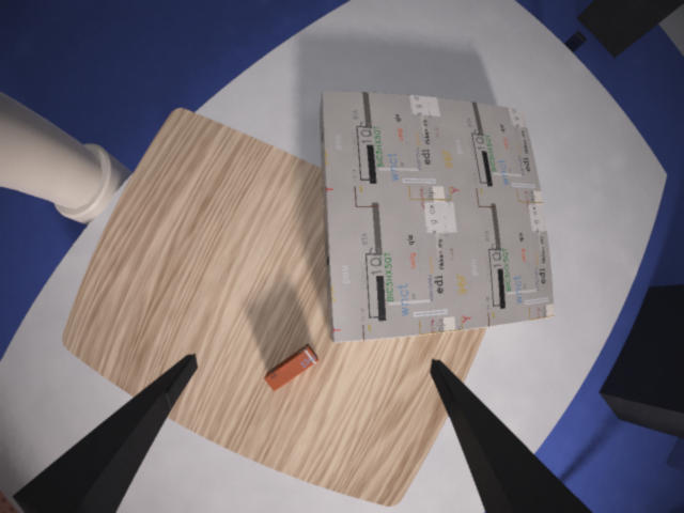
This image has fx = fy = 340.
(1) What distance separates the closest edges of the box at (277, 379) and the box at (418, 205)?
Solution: 0.8 inches
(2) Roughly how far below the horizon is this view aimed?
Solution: 80 degrees
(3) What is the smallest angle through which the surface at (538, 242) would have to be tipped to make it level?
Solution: 0 degrees
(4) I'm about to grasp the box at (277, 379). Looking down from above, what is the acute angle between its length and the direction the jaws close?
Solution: 36 degrees
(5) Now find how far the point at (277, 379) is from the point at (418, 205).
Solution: 8.1 inches
